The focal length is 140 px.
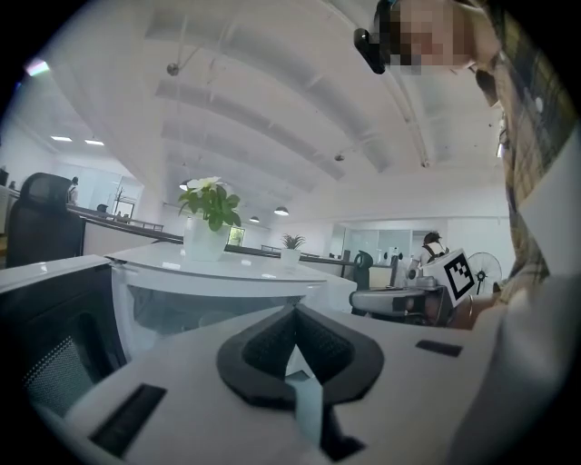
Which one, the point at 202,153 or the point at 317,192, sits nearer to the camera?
the point at 202,153

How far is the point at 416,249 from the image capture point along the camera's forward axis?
3535mm

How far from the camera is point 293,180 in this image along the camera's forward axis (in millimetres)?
4499

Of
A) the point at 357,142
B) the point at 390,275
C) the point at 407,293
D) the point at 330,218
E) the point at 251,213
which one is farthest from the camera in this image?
the point at 251,213

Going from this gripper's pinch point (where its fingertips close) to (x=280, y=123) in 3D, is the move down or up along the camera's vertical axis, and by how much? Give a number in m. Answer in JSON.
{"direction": "up", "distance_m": 2.508}

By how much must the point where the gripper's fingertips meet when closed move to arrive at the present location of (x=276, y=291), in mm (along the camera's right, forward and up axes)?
(-33, 99, -40)

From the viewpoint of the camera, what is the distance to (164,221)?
4.064 m

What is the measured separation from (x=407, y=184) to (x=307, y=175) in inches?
116.14

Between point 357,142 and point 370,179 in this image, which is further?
point 370,179

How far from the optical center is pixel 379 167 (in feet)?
10.178

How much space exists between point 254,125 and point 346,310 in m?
3.697

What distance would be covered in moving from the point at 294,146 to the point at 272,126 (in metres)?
0.758

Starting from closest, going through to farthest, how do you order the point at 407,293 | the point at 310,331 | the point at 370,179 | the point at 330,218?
1. the point at 310,331
2. the point at 407,293
3. the point at 370,179
4. the point at 330,218

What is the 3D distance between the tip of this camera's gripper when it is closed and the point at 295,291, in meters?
0.130

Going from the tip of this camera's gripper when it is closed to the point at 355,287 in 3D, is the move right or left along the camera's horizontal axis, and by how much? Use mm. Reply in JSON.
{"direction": "right", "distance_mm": 137}

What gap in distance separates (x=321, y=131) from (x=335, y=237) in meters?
3.546

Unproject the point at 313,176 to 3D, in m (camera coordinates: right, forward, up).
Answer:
(0.709, 4.258, 1.868)

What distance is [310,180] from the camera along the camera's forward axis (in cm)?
446.5

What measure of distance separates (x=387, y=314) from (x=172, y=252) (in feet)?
1.187

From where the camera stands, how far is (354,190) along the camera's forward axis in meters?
3.963

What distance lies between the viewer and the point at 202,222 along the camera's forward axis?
0.620 feet

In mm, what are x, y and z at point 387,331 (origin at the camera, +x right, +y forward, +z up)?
(47, 51, -49)

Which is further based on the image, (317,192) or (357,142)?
(317,192)

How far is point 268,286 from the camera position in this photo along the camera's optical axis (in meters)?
0.201

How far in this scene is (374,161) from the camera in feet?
9.625

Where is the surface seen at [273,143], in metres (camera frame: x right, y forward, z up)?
(-0.470, 3.147, 2.343)

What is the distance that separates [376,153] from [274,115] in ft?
8.173
